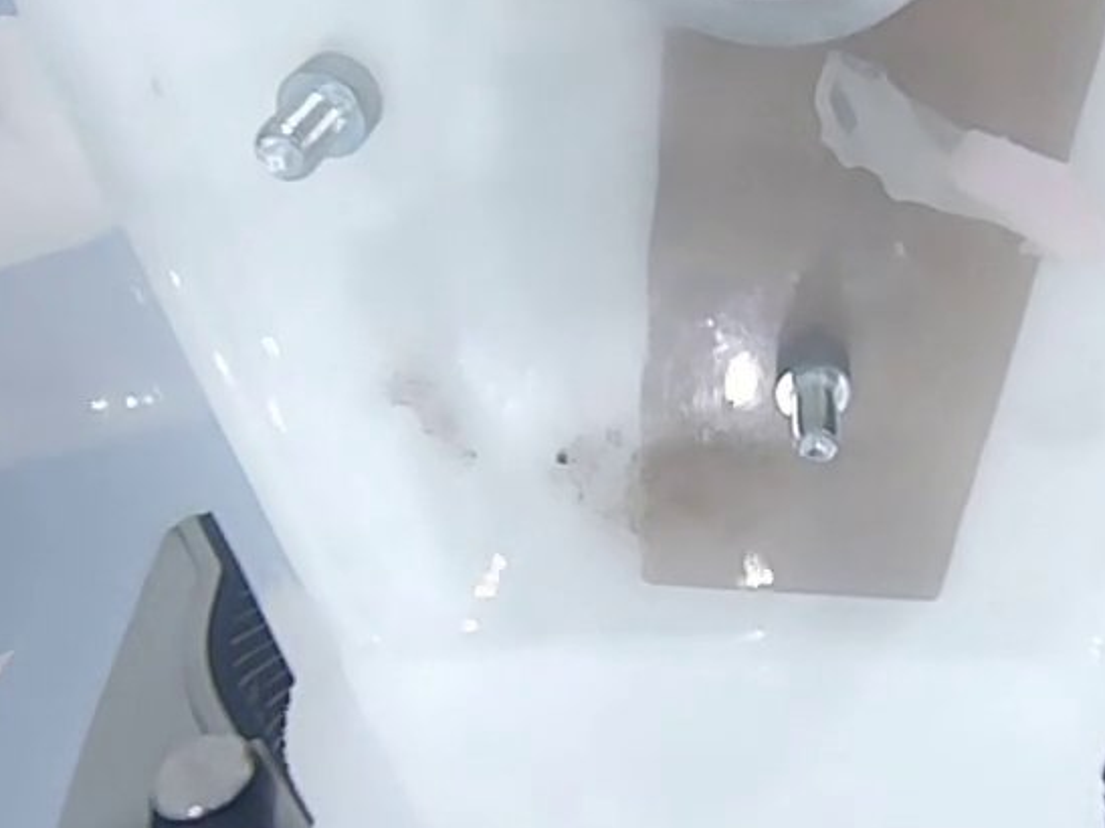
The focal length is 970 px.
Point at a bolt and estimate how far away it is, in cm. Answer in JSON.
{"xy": [817, 390], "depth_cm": 16.0}
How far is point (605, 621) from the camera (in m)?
0.209
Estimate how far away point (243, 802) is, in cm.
8.3
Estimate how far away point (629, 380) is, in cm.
16.7
